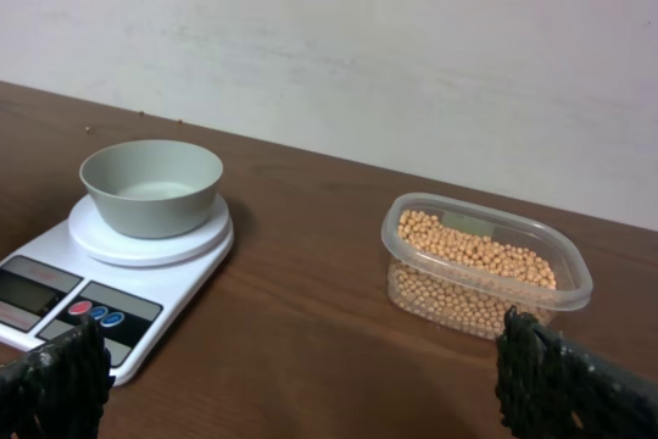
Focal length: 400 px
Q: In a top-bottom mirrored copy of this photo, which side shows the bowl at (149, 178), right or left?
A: Left
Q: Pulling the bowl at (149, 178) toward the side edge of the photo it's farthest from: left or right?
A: Right
